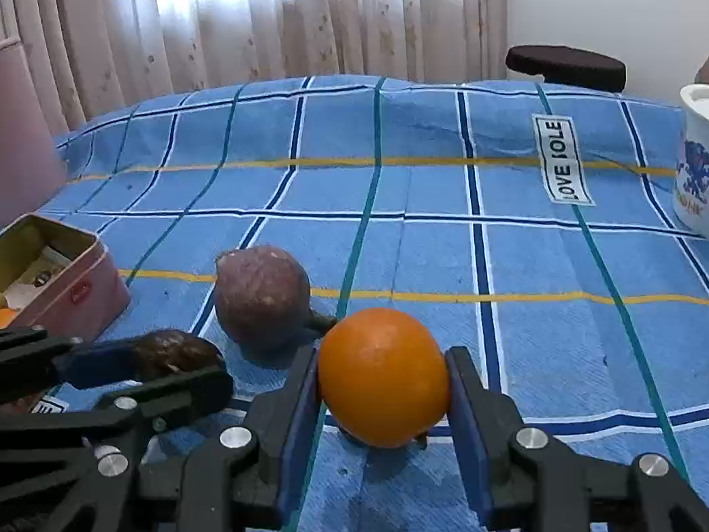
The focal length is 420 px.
For the round orange at (383, 378), the width is 34 millimetres.
